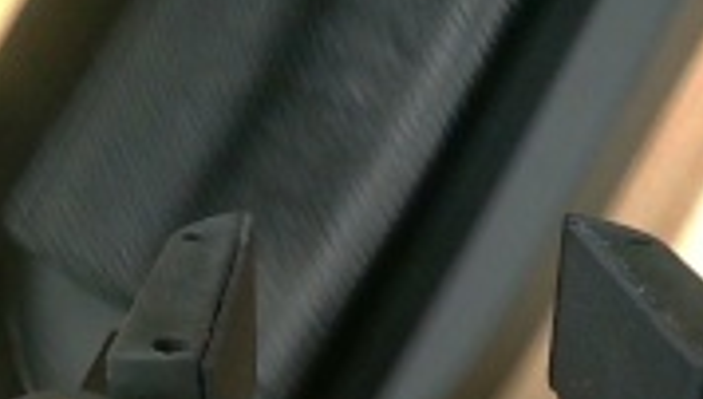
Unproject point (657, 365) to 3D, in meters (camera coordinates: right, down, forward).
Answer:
(0.028, 0.015, 0.079)

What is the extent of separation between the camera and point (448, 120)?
0.172m

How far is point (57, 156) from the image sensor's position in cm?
20.6

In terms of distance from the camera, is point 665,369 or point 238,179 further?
point 238,179

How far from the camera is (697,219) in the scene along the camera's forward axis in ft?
0.542

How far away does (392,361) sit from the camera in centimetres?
16.8

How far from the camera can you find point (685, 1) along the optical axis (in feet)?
0.545

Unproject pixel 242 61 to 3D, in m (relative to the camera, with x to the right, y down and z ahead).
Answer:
(-0.025, -0.031, 0.194)

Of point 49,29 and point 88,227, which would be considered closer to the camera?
point 88,227

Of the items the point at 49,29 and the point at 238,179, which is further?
the point at 49,29

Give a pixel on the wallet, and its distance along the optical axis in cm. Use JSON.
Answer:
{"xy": [357, 21], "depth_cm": 18.6}

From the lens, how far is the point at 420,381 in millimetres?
157

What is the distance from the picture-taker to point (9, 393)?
0.201 metres

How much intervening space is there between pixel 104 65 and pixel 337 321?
3.72 inches

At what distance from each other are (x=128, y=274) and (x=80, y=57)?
0.072m

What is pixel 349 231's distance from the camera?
0.169m

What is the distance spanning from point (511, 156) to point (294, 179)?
44mm
